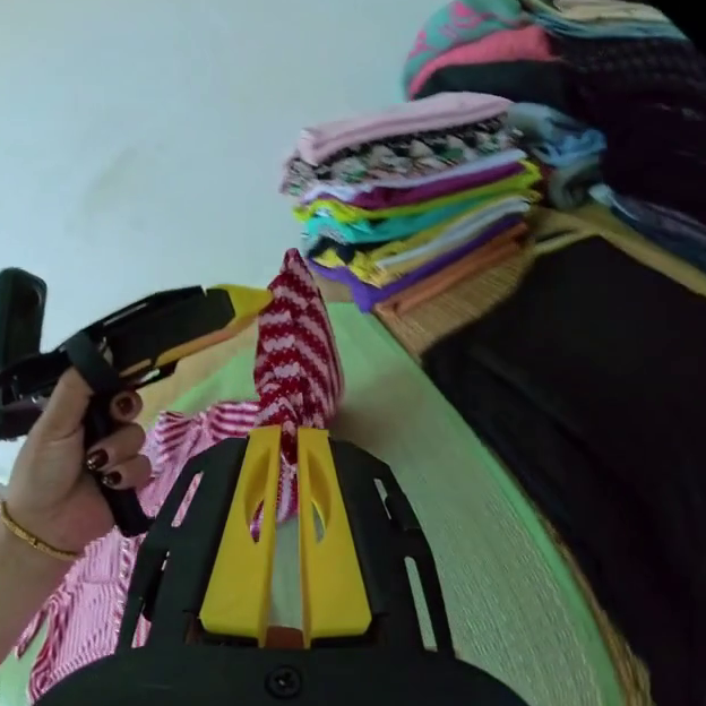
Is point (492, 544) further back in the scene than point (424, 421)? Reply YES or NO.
NO

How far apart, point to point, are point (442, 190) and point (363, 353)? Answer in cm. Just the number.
27.0

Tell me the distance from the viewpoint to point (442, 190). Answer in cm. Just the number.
44.4

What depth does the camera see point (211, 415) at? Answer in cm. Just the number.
53.5

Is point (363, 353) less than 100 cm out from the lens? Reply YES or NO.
YES

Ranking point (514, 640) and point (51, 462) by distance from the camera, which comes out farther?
point (514, 640)

